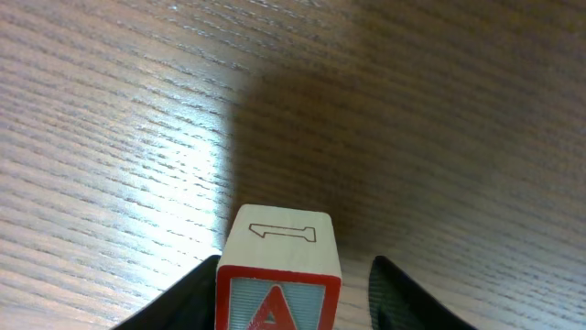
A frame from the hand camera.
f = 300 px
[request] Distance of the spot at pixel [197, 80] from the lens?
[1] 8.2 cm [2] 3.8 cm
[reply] 1
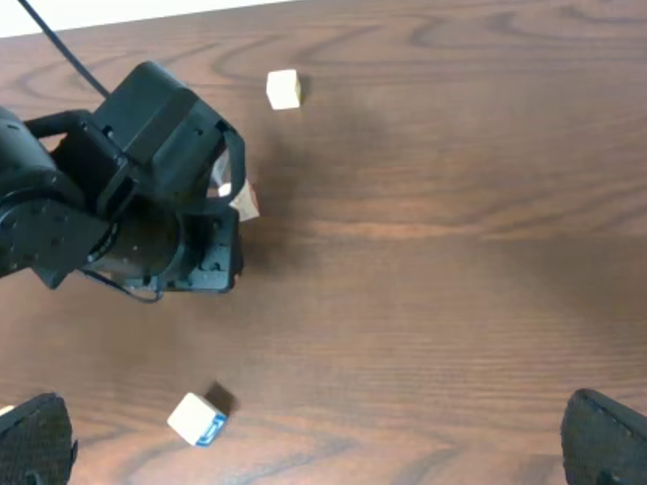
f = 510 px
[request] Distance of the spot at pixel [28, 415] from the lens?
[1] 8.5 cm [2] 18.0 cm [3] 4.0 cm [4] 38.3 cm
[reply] 1
